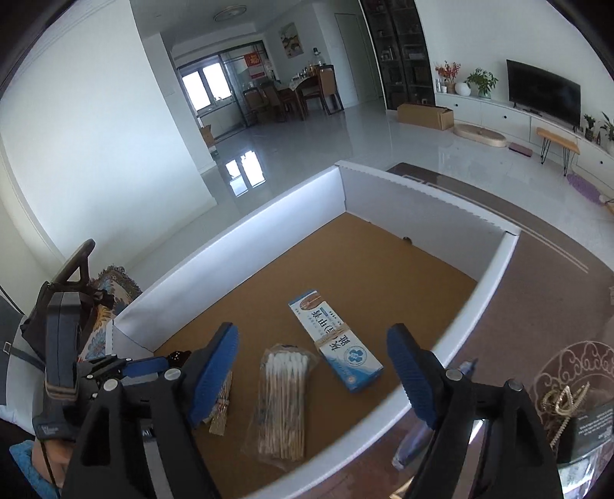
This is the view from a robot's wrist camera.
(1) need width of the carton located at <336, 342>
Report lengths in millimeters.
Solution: 36 millimeters
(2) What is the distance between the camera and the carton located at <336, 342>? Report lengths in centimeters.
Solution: 21.4 centimeters
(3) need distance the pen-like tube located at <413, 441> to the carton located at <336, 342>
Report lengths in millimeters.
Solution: 129 millimeters
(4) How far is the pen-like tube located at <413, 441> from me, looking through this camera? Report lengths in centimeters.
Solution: 15.6 centimeters
